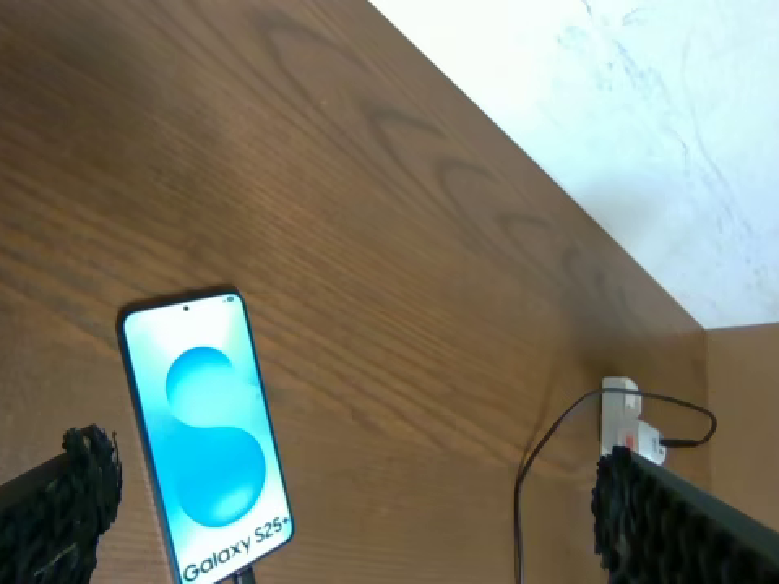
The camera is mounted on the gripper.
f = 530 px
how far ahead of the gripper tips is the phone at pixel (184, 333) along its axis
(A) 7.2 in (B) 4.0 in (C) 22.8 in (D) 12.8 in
A
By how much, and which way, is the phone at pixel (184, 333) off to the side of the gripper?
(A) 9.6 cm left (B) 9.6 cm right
A
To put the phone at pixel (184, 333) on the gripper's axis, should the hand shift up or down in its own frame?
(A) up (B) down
B
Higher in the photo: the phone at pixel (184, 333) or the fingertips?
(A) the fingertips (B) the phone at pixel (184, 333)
B
